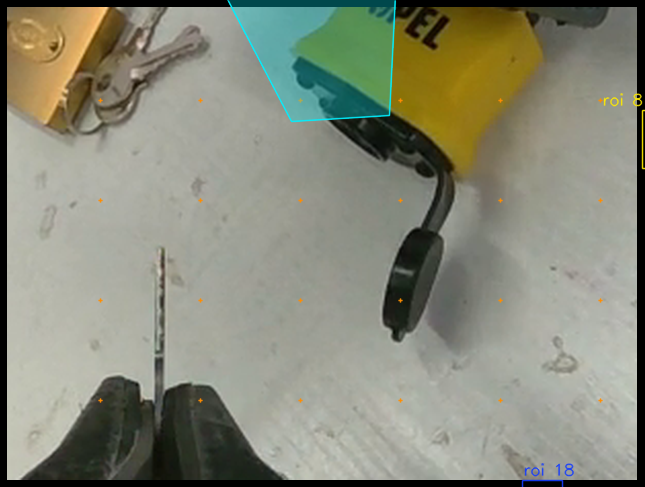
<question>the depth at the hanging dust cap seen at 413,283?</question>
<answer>approx. 0.20 m</answer>
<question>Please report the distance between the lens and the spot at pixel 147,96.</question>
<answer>approx. 0.28 m</answer>
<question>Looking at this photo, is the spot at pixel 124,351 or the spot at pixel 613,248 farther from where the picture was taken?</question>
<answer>the spot at pixel 124,351</answer>
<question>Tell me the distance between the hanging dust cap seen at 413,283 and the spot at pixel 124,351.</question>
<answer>approx. 0.10 m</answer>
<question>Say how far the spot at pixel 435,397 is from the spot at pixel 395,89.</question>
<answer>approx. 0.07 m</answer>
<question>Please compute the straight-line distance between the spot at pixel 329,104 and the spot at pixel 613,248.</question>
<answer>approx. 0.07 m</answer>
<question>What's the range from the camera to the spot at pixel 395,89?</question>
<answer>approx. 0.20 m</answer>
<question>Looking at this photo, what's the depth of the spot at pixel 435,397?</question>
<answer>approx. 0.21 m</answer>
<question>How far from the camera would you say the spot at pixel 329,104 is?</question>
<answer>approx. 0.22 m</answer>
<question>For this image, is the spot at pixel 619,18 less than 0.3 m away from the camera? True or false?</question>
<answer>true</answer>
